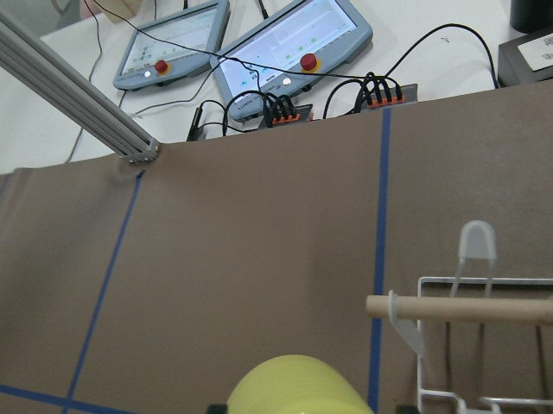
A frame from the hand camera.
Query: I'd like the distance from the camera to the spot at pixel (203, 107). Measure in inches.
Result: 32.9 inches
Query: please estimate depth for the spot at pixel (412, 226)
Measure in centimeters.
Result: 43.2 centimeters
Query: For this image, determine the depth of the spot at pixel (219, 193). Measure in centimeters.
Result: 57.0 centimeters
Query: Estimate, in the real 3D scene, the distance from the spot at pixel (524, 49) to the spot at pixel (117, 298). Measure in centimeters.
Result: 63.9 centimeters
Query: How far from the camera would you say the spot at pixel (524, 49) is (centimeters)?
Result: 51.1 centimeters
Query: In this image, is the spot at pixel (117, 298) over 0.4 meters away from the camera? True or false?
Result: true
